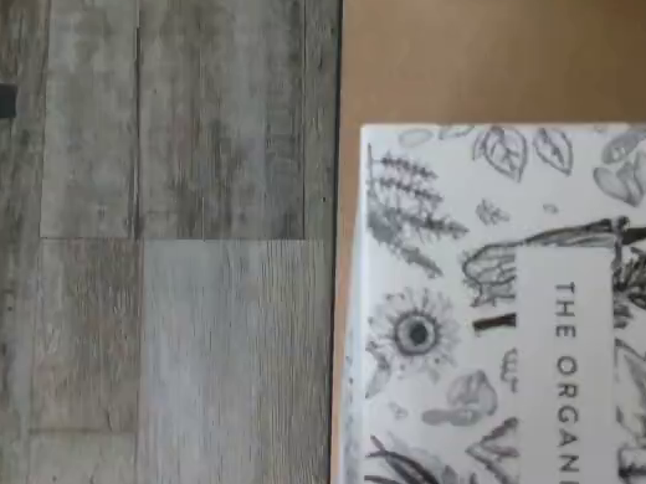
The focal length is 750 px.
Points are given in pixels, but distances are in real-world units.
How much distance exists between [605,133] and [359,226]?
43mm

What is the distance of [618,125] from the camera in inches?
4.83

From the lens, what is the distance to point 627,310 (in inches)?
4.58

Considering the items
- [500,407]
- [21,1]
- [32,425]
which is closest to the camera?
[500,407]

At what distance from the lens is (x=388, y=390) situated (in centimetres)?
12.0

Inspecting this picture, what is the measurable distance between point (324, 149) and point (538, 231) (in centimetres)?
27.2

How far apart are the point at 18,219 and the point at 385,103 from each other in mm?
200

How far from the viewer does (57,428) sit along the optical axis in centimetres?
37.0

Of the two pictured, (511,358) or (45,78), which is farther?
(45,78)

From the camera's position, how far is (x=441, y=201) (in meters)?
0.12

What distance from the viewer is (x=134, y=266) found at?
1.244 feet

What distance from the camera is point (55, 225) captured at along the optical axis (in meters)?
0.38

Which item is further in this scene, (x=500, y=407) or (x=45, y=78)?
(x=45, y=78)

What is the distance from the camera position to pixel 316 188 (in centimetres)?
38.3

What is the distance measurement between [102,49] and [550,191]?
325 mm

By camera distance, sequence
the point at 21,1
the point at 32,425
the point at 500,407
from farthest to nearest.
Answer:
the point at 21,1 → the point at 32,425 → the point at 500,407

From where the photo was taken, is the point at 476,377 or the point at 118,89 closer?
the point at 476,377

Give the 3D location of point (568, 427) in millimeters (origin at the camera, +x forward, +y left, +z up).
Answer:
(114, -37, -28)

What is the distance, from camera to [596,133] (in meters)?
0.12

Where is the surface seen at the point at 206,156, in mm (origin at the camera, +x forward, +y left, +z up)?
(386, 60, 44)

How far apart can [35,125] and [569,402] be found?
0.34 m

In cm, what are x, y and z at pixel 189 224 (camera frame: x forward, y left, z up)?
(38.2, 6.8, 0.9)

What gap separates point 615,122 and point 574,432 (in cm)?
22.5
